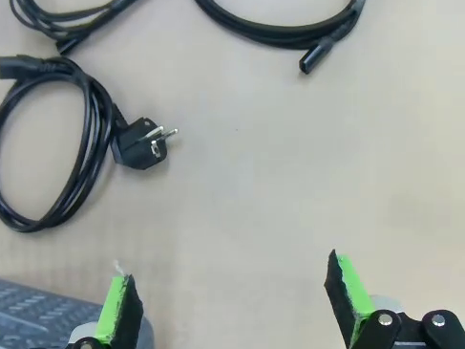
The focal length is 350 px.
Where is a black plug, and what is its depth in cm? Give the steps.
Pixel: (138, 146)
Opposite edges: (128, 167), (146, 118)
Apparent size = sqrt((146 - 128)^2 + (167 - 118)^2) = 52 px
Physical size ≈ 4.0 cm
Depth = focal length * physical size / apparent size = 350 * 4.0 / 52 = 26.9 cm
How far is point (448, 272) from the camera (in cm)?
27.4
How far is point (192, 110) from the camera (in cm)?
27.9
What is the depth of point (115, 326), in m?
0.10
